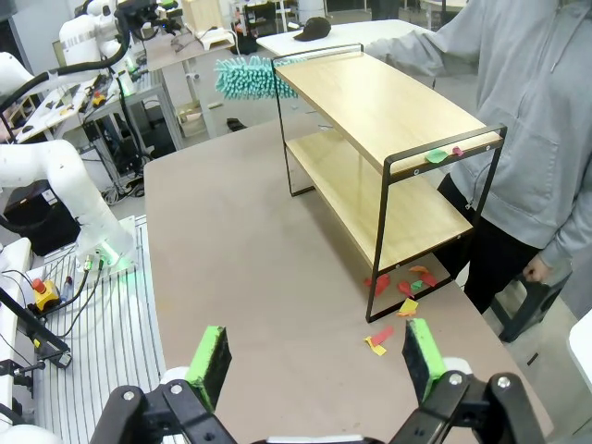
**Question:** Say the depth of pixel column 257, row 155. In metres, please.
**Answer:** Roughly 1.013 m from the viewpoint.

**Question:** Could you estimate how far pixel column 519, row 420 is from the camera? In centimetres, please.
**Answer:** Pixel column 519, row 420 sits about 6.4 cm away.

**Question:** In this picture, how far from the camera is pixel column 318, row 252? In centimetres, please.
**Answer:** It's 71.4 cm away.

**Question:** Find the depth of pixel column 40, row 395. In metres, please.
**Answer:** That's 0.661 m.

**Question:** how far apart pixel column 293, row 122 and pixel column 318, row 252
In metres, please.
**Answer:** That's roughly 0.568 m.

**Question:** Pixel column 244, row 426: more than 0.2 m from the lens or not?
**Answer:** Yes

